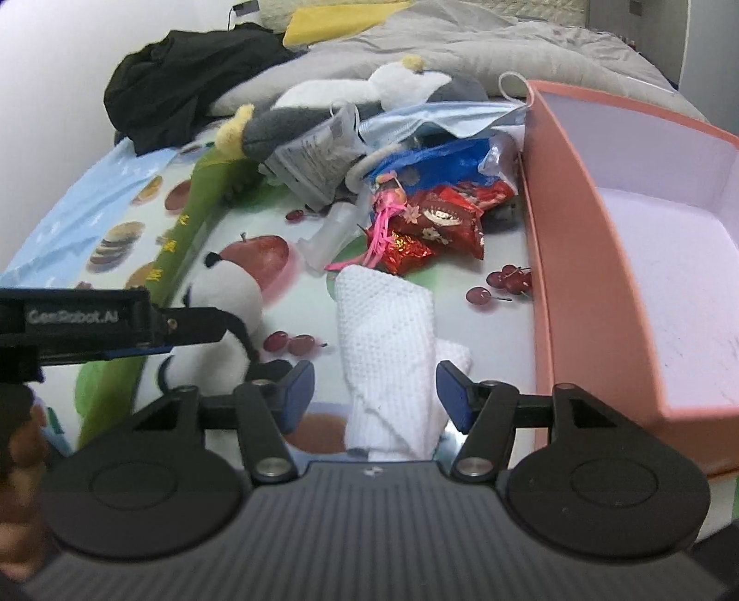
Is the camera more than 100cm away from the point at <222, 114>?
Answer:
No
How far from the camera would you say the point at <359, 383> is? Use a full sentence.
Answer:
The photo places the point at <359, 383> at a depth of 18.9cm.
Which is at a greater distance from the camera, the point at <271, 91> or the point at <367, 322>? Use a full sentence.
Answer:
For the point at <271, 91> versus the point at <367, 322>, the deeper object is the point at <271, 91>.
What's the distance from my viewpoint to the point at <619, 373>? Use a full sentence.
Answer:
Along the camera's viewing axis, the point at <619, 373> is 9.1cm out.
